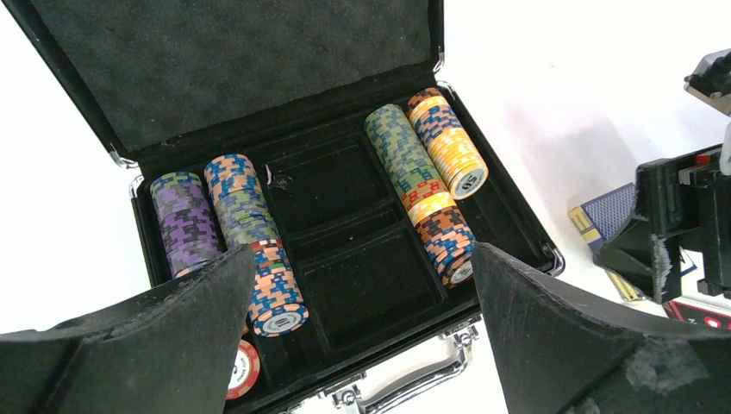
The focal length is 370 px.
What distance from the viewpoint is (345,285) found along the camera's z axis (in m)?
0.305

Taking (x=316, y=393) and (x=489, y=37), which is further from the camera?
(x=489, y=37)

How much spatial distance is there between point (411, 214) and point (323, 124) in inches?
4.34

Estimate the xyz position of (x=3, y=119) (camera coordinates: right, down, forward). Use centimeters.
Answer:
(-34.4, -8.4, 34.8)

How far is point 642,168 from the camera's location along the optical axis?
24.3cm

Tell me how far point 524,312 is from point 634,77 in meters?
0.461

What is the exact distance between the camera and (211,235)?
11.11 inches

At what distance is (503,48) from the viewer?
1.415ft

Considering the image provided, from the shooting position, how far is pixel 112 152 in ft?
0.940

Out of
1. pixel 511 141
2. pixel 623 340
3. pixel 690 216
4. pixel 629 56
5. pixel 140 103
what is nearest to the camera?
pixel 623 340

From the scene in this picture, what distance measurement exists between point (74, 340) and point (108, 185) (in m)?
0.334

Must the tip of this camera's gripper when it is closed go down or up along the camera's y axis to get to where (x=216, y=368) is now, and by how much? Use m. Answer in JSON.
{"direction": "down", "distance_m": 0.031}

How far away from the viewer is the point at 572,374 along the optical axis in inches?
3.08

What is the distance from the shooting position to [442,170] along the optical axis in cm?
32.3

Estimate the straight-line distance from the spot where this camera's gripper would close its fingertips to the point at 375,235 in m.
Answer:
0.162

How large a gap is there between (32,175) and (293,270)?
259mm

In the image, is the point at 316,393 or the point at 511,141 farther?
the point at 511,141

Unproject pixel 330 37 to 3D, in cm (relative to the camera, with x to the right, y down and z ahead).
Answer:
(-3.1, -14.5, 31.3)

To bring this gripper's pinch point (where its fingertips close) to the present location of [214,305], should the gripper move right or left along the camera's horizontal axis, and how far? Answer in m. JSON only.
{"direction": "left", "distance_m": 0.044}

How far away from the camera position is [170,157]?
0.301 metres

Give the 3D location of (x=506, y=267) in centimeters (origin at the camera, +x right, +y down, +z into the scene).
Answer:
(4.3, 1.9, 11.5)

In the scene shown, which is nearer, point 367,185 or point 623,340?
point 623,340

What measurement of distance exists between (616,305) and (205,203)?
283mm

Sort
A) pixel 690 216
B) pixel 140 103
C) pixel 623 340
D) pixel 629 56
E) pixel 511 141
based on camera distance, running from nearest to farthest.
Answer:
pixel 623 340 → pixel 690 216 → pixel 140 103 → pixel 511 141 → pixel 629 56

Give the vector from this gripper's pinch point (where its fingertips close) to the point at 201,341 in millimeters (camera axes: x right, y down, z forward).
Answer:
(-44, 19, -49)

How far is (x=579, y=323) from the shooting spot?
0.247ft

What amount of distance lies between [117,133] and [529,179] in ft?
1.201
